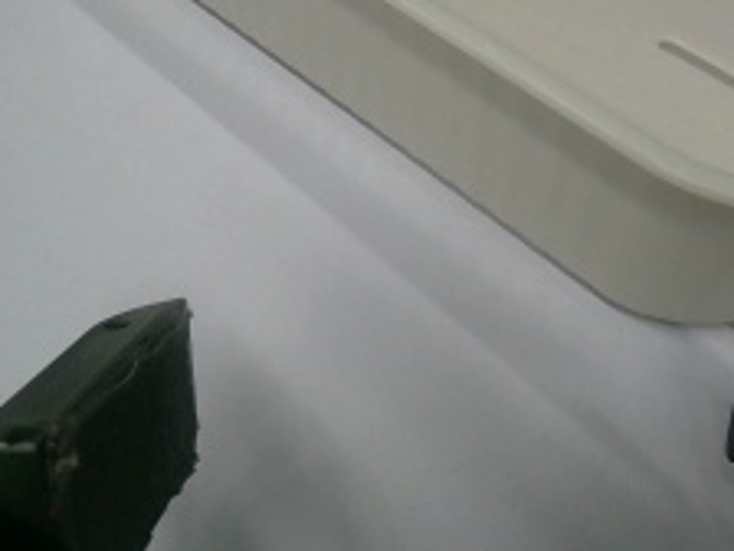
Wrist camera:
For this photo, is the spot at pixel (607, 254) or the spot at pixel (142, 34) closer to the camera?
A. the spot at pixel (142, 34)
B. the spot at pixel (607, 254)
B
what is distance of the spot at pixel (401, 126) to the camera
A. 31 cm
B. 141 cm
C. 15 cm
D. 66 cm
C
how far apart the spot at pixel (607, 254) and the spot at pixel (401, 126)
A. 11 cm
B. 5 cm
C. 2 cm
B
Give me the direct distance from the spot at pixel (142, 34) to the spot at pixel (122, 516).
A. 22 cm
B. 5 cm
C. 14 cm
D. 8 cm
C
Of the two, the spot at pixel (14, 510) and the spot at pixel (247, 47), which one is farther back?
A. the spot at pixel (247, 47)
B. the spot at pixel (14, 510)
A
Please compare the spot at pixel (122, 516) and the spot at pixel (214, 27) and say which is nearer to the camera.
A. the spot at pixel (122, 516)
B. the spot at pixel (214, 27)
A
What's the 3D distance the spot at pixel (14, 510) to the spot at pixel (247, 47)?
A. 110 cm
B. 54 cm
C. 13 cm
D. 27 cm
C
